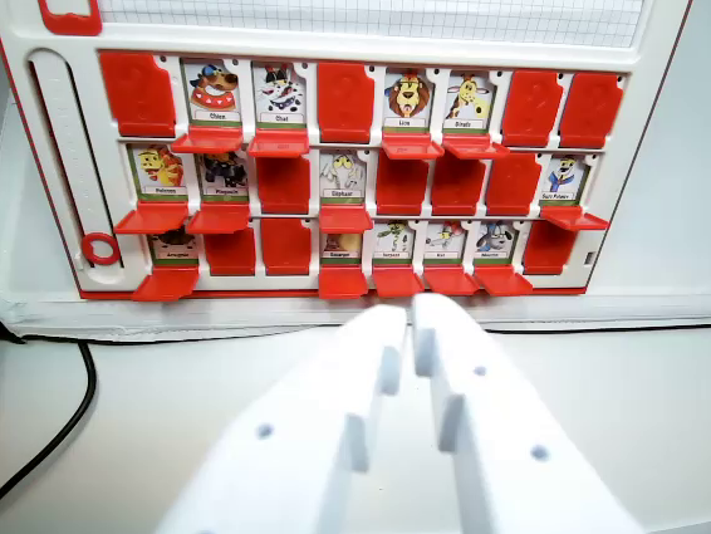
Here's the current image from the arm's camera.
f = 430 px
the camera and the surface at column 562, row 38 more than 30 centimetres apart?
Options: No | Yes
No
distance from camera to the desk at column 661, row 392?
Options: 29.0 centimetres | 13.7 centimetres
29.0 centimetres
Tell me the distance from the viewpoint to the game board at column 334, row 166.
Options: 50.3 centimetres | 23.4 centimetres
23.4 centimetres
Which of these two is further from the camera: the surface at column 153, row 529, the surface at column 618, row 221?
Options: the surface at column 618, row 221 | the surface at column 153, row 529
the surface at column 618, row 221
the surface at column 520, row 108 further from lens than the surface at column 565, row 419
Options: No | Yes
No
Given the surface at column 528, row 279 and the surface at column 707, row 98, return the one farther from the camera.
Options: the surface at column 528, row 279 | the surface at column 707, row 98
the surface at column 707, row 98
